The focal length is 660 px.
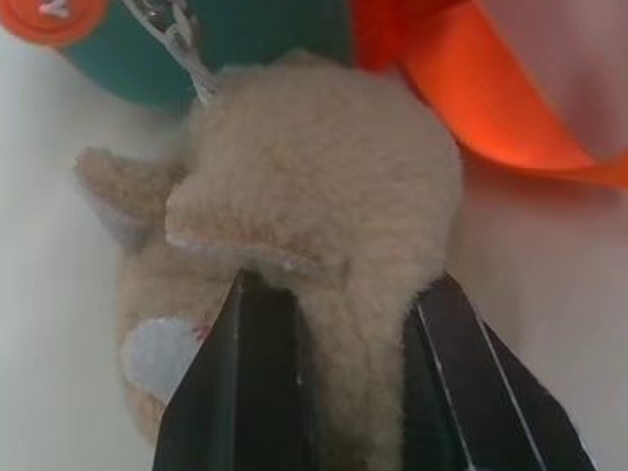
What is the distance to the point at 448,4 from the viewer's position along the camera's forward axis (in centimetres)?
12.4

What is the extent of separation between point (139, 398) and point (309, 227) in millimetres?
42

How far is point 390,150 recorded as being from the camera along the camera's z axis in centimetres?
8.8

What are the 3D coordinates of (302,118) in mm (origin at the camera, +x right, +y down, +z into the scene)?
(-2, -16, 90)

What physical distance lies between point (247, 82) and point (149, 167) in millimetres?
24

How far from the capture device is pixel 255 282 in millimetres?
79

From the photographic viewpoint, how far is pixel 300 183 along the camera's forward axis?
0.083 meters

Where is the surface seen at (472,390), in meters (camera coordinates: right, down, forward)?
(0.016, 0.015, 0.067)

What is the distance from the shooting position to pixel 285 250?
79 millimetres

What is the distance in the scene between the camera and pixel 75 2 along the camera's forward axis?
0.264 feet

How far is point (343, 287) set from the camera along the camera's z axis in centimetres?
7.7

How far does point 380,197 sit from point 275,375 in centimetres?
2.8

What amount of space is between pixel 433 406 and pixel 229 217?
0.108 feet

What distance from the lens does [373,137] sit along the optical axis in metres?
0.089

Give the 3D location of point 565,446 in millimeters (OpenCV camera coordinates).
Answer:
(24, 20, 65)

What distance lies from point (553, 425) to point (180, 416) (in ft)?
0.121

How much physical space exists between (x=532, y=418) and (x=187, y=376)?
3.5 cm

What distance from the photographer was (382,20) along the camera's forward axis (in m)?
0.121
